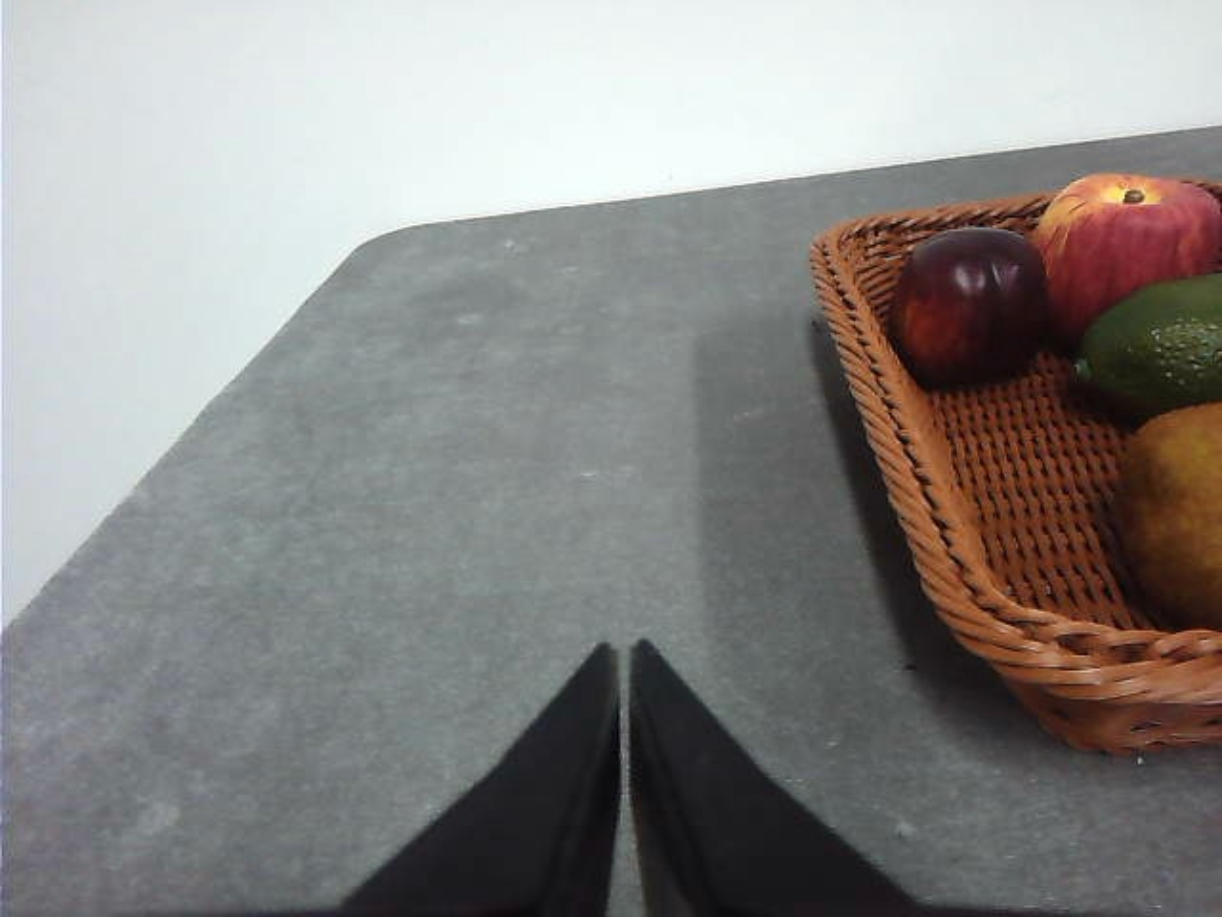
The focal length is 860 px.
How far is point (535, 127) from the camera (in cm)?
68.2
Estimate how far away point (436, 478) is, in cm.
38.8
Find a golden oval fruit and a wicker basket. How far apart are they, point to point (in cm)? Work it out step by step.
Golden oval fruit: at (1169, 514), depth: about 24.2 cm
Wicker basket: at (955, 574), depth: about 21.4 cm
Gap in the image plane: about 7.1 cm
Depth gap = 24.2 - 21.4 = 2.8 cm
Straight-line distance = sqrt(gap in the image plane^2 + depth gap^2) = sqrt(7.1^2 + 2.8^2) = 7.6 cm
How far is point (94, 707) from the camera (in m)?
0.296
